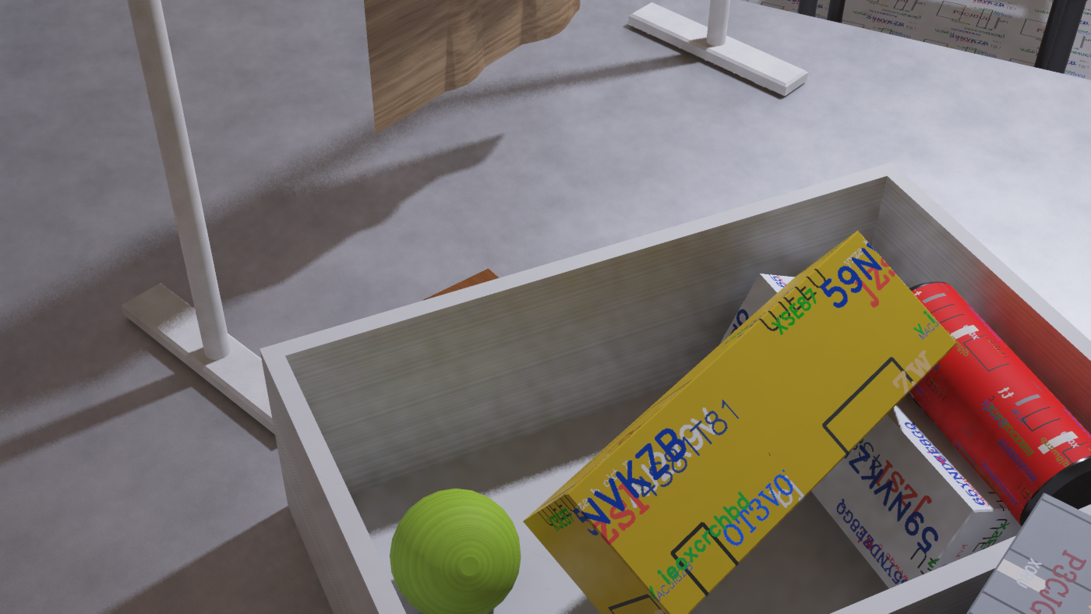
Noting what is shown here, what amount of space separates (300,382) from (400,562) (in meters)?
0.10

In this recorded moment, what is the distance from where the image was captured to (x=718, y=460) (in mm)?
591

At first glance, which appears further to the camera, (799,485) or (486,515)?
(486,515)

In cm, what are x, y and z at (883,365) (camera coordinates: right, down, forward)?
(15.8, 2.7, 63.0)

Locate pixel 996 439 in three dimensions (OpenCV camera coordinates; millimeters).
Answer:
(216, 64, 646)

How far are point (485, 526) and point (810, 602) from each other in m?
0.18

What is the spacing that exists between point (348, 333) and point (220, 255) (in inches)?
10.45

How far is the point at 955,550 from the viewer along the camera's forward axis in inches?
25.59

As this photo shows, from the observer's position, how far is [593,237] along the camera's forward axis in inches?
36.46

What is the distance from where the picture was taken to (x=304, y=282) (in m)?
0.89

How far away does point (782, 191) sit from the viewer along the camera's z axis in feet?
3.17

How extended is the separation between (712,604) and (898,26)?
7.280 feet

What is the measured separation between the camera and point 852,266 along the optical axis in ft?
2.11

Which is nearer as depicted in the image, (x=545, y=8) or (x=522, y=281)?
(x=522, y=281)

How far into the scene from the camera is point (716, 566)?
0.57 metres

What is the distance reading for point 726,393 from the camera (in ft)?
1.98

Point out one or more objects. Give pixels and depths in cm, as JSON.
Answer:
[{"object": "can", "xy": [1001, 412], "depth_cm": 64.8}]

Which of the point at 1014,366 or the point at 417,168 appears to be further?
the point at 417,168
